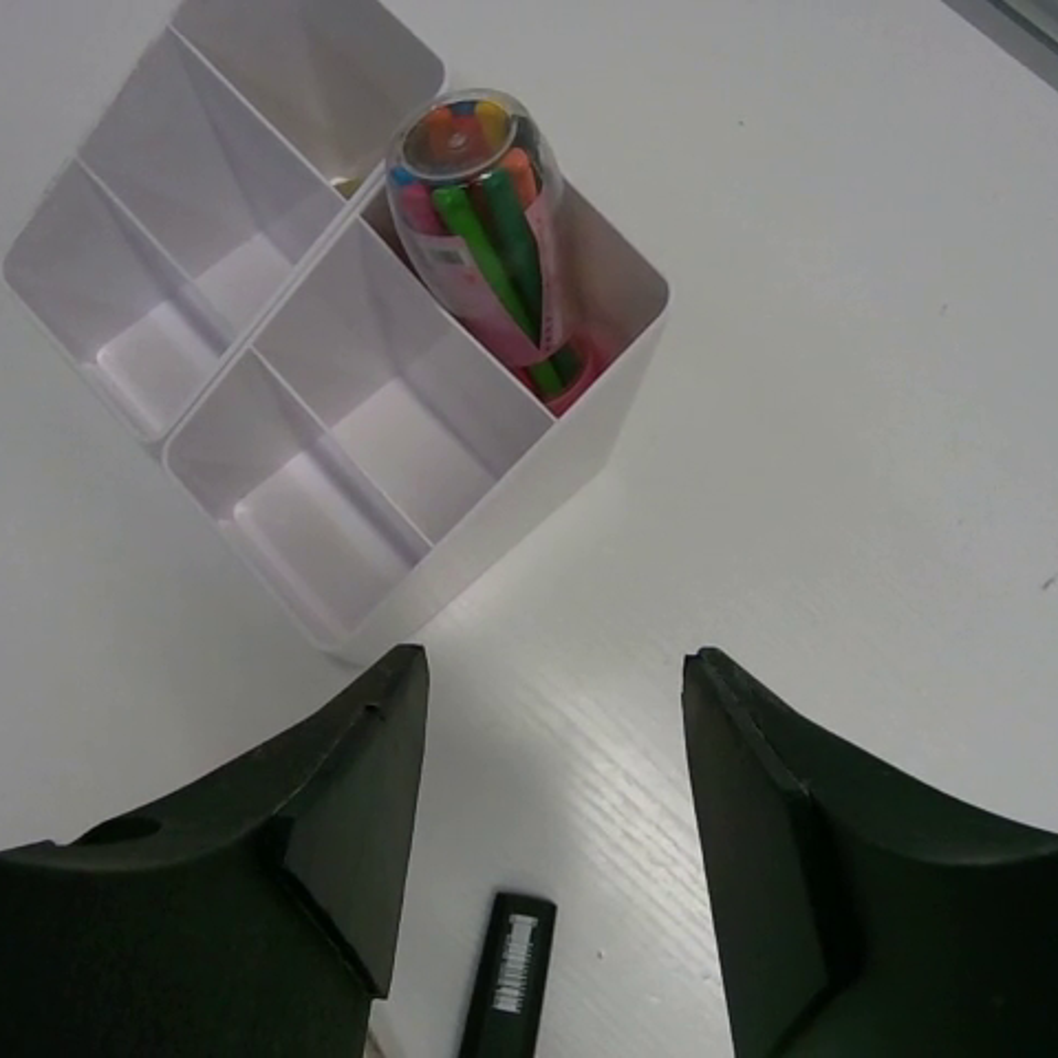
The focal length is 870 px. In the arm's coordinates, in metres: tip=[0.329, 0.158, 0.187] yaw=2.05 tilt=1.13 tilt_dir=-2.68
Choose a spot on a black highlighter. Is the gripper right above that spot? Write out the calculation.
Black highlighter: at (512, 975)
Going straight down, the gripper lands at: (532, 731)
Gap right in the image ≈ -0.006 m
Gap up in the image ≈ -0.088 m
Image right, in the arm's axes = (cos(yaw), sin(yaw)) = (cos(2.05), sin(2.05)) = (-0.461, 0.887)
Image up, in the arm's axes = (-sin(yaw), cos(yaw)) = (-0.887, -0.461)
Move = gap right * image right + gap up * image up = -0.006 * (-0.461, 0.887) + (-0.088) * (-0.887, -0.461) = (0.081, 0.035) m
New position = tip + move = (0.329, 0.158) + (0.081, 0.035) = (0.410, 0.193) m
Length of the move = sqrt(0.081^2 + 0.035^2) = 0.088 m
Lined up (within 0.02 m)? 0.088 >= 0.02, so no
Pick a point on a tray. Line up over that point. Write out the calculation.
Tray: at (512, 497)
Going straight down, the gripper lands at: (532, 731)
Gap right in the image ≈ -0.008 m
Gap up in the image ≈ 0.072 m
Image right, in the arm's axes = (cos(yaw), sin(yaw)) = (cos(2.05), sin(2.05)) = (-0.461, 0.887)
Image up, in the arm's axes = (-sin(yaw), cos(yaw)) = (-0.887, -0.461)
Move = gap right * image right + gap up * image up = -0.008 * (-0.461, 0.887) + 0.072 * (-0.887, -0.461) = (-0.060, -0.040) m
New position = tip + move = (0.329, 0.158) + (-0.060, -0.040) = (0.269, 0.118) m
Length of the move = sqrt((-0.060)^2 + (-0.040)^2) = 0.072 m
Lined up before the move (within 0.02 m)? 0.072 >= 0.02, so no
